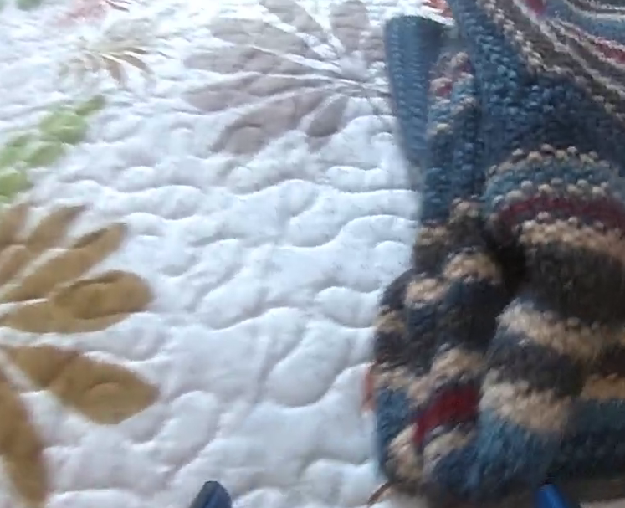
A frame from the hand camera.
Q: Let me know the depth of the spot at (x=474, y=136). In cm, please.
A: 15.4
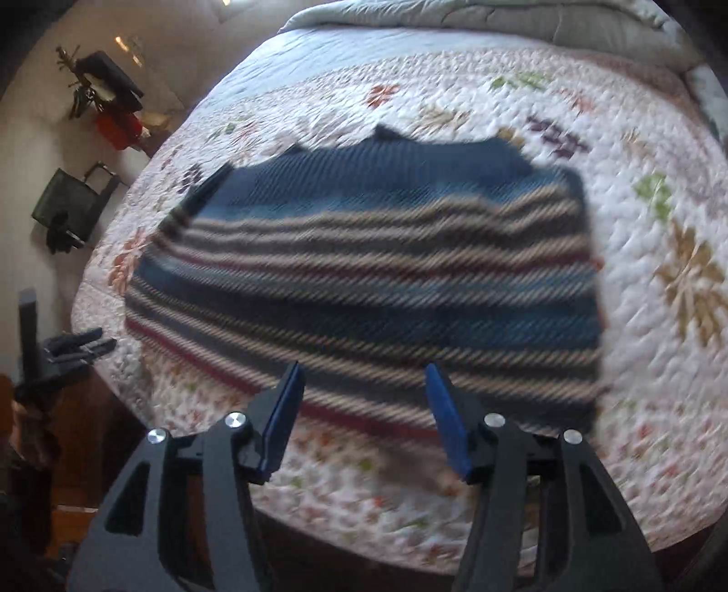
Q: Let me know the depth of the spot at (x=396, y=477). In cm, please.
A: 16.5
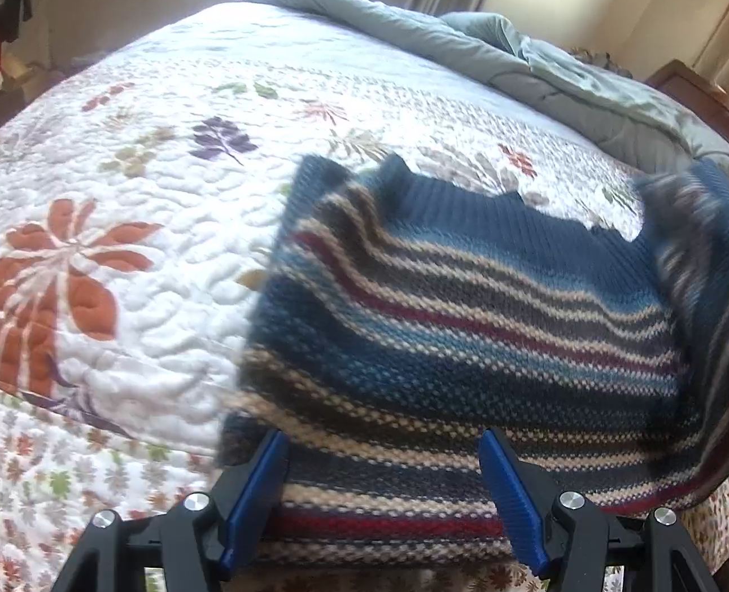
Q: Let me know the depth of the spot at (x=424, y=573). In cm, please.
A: 11.8
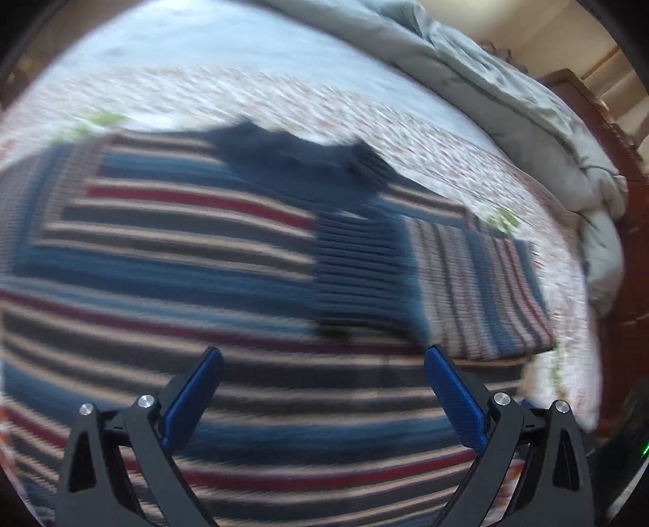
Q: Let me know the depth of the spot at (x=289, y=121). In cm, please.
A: 25.2
